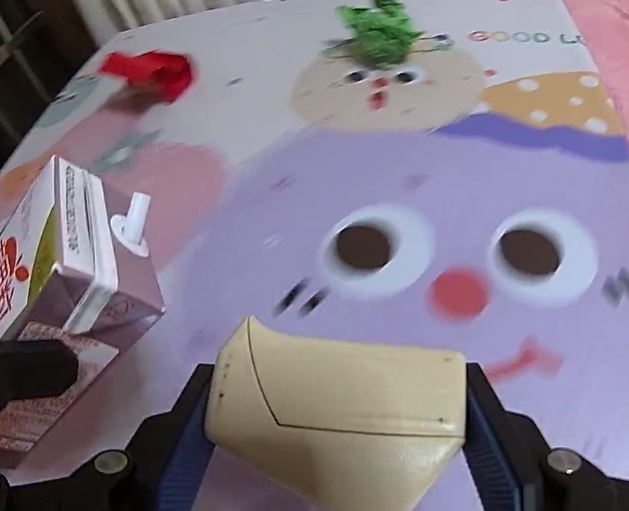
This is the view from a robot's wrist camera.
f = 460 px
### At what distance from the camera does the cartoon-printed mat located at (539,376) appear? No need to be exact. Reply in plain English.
Roughly 22 cm.

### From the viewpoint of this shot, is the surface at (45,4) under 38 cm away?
Nope

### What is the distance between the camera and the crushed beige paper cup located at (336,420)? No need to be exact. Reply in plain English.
Maybe 11 cm.

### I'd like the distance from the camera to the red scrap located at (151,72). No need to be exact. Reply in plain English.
The camera is 44 cm from the red scrap located at (151,72).

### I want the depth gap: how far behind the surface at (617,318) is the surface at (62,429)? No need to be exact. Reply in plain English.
4 cm, approximately.

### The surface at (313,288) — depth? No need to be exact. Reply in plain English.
Its depth is about 28 cm.

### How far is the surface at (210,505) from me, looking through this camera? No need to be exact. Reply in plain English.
22 cm from the camera.

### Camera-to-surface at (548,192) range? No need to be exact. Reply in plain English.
Depth: 28 cm.

